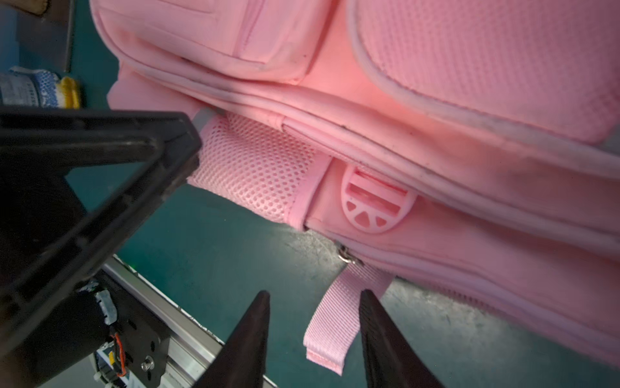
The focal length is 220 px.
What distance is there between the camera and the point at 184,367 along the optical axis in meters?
0.215

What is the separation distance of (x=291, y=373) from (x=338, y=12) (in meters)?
0.215

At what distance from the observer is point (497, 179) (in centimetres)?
7.2

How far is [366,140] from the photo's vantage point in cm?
8.4

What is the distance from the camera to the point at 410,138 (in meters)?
0.079

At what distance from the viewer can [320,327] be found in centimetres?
12.2

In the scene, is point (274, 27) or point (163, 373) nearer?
point (274, 27)

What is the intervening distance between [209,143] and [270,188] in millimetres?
41

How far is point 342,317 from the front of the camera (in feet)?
0.397

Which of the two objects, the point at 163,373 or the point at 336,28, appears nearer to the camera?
the point at 336,28

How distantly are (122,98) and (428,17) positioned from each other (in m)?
0.157

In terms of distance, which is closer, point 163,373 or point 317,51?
point 317,51

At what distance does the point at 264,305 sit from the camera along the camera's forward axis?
0.283 feet

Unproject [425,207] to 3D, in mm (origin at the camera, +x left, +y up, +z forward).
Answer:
(-48, -7, 89)

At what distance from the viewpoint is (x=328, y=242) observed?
146mm

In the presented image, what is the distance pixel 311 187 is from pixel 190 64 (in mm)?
86

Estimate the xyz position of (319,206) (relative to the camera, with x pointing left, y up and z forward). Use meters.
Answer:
(-0.005, -0.007, 0.102)

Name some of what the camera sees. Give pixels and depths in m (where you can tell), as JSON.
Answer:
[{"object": "loose webbing strap", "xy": [339, 322], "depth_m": 0.121}, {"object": "metal zipper slider", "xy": [347, 257]}]
